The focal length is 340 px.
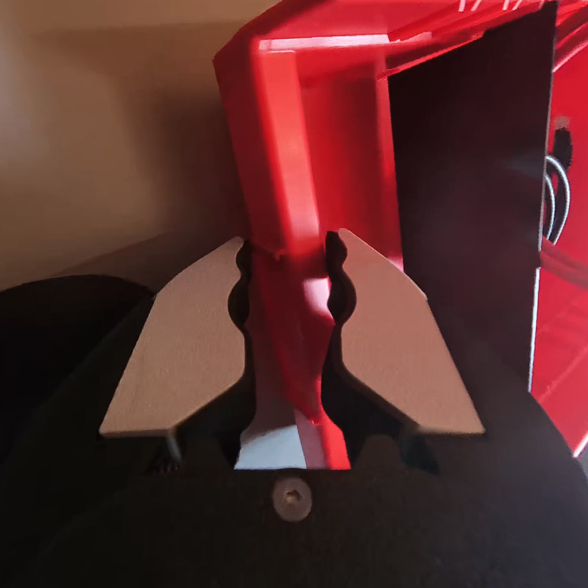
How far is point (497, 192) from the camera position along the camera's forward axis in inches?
5.77

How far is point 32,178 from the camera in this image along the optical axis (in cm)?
11.0

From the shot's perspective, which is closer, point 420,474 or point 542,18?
point 420,474

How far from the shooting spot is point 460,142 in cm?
15.0

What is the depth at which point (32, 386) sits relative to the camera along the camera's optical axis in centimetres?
11.3

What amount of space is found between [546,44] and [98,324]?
0.189m

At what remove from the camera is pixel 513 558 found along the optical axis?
0.048 metres

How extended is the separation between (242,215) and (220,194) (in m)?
0.015

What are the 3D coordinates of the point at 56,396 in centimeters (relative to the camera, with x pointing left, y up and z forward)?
(4.8, -2.0, 7.0)

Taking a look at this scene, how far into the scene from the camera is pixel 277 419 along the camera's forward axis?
0.204 meters

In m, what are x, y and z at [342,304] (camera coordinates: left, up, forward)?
(-0.014, -0.002, 0.101)

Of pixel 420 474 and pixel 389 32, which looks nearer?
pixel 420 474

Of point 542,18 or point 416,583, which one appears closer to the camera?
point 416,583

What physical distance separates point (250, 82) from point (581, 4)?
150 mm

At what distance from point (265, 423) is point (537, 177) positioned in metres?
0.178

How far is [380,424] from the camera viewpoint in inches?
2.72

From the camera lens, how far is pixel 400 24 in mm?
105
